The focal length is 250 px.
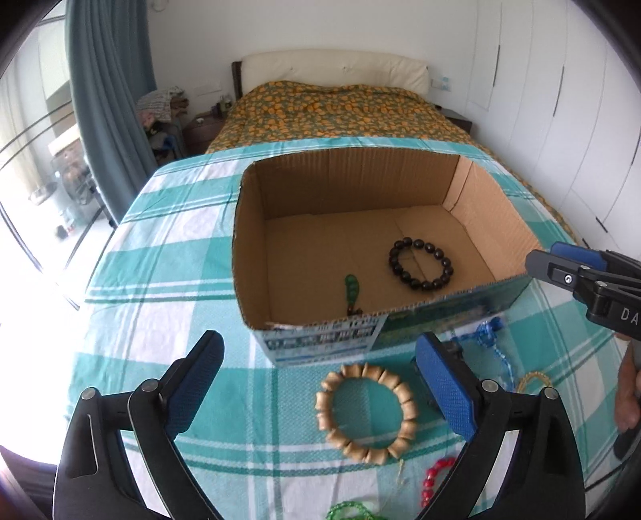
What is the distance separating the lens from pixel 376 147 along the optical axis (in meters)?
0.263

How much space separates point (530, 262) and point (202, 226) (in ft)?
1.225

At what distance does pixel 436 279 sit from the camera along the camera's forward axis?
0.805 ft

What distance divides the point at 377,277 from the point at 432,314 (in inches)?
3.85

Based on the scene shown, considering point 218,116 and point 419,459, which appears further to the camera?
point 218,116

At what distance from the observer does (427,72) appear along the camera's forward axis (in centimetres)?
157.7

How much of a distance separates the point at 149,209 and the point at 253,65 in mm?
1896

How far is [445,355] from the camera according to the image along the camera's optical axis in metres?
0.086

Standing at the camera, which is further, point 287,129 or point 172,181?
point 287,129

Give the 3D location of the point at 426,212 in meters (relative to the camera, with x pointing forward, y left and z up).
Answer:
(0.329, -0.157, 0.077)

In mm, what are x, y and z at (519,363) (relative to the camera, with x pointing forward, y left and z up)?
(183, -213, -105)

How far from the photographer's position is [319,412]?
168 mm

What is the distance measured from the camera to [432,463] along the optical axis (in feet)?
0.449

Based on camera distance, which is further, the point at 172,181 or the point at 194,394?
the point at 172,181

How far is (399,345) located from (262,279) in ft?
0.472

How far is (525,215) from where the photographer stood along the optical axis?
34.1cm

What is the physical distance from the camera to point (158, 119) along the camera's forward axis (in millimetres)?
1388

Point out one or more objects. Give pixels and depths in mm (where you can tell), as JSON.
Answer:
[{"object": "checked tabletop", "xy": [160, 272], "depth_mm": 271}, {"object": "dark bead bracelet", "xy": [421, 265]}, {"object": "pale wooden bracelet", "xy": [367, 414]}, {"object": "red bead string", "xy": [428, 483]}, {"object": "green pendant", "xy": [351, 289], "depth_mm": 244}, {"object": "cardboard box", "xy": [257, 240]}]
